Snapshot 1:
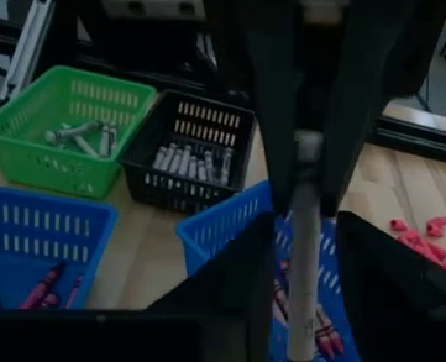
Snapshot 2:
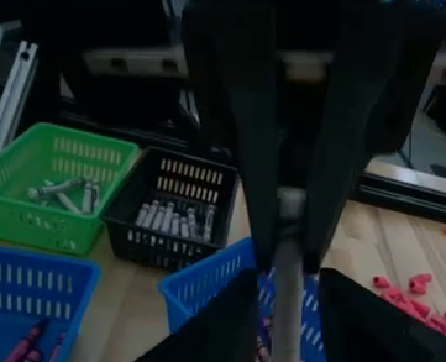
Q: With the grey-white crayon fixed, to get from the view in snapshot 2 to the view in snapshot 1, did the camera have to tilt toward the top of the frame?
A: no
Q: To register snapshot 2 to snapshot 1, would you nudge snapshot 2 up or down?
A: up
